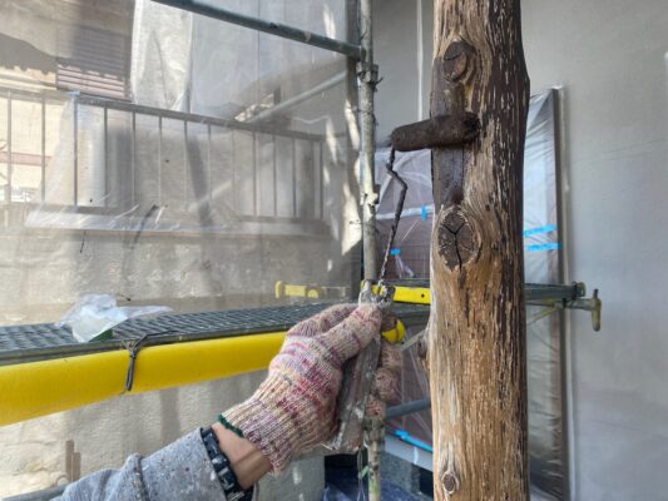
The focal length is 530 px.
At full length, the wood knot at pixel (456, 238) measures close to 6.7 cm.
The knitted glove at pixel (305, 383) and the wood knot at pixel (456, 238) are 23.8 cm apart.
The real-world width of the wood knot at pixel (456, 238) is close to 4.2 cm.
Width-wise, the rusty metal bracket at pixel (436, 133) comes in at 3.6 cm.
